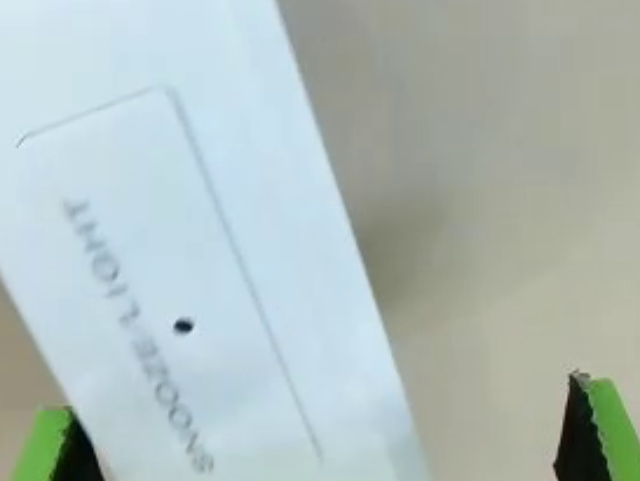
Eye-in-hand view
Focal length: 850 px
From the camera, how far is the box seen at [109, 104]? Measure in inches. 4.0 in
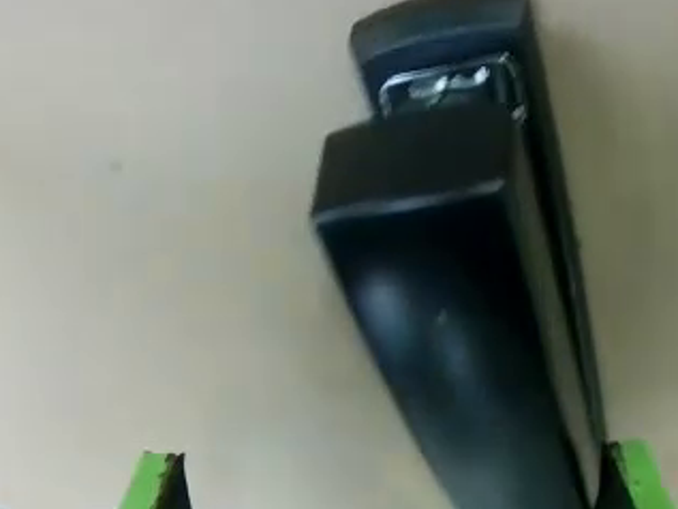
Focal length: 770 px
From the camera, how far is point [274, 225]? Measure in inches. 6.6 in
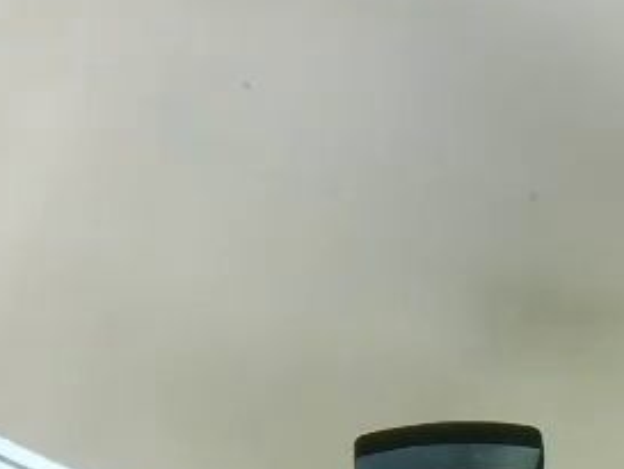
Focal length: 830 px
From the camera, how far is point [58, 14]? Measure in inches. 11.0 in
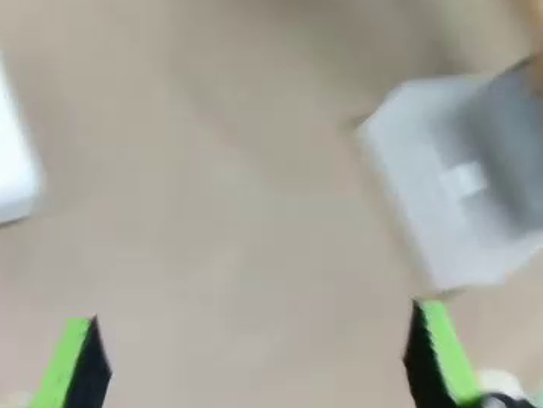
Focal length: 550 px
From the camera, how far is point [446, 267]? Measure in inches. 21.3 in
